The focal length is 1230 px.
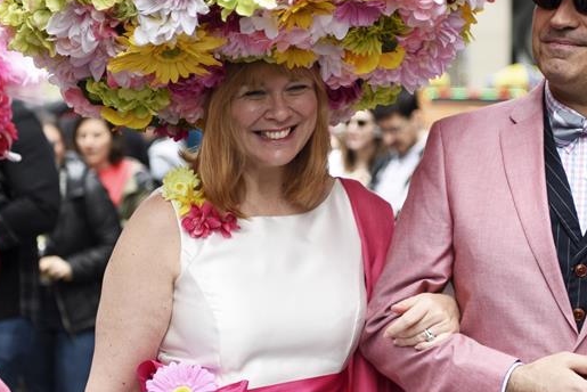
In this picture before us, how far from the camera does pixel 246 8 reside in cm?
277

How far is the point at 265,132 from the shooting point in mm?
3322

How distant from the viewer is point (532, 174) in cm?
322

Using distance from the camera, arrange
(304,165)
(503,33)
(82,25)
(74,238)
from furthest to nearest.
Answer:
(503,33)
(74,238)
(304,165)
(82,25)

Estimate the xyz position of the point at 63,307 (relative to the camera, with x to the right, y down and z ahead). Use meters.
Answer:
(-1.16, 0.56, 6.28)

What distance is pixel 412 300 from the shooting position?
3202mm

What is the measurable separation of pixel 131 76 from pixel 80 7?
0.33m

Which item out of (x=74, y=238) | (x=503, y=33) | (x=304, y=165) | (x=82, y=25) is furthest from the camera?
(x=503, y=33)

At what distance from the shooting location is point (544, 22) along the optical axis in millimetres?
3254

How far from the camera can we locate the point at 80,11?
292 cm

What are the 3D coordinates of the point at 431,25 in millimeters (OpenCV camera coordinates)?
(351, -433, 3113)

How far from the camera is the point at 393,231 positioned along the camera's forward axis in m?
3.56

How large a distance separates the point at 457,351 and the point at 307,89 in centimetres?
81

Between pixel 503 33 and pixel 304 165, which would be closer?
pixel 304 165

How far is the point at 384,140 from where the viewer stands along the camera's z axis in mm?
9043

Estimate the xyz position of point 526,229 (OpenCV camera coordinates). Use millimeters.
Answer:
(595, 86, 3147)

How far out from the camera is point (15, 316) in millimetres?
5288

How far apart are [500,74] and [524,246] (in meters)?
9.53

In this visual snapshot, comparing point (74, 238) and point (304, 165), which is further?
point (74, 238)

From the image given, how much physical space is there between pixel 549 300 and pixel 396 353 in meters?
0.43

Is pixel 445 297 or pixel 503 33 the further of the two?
pixel 503 33

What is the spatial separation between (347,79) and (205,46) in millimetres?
518

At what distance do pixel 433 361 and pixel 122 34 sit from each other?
3.73 ft
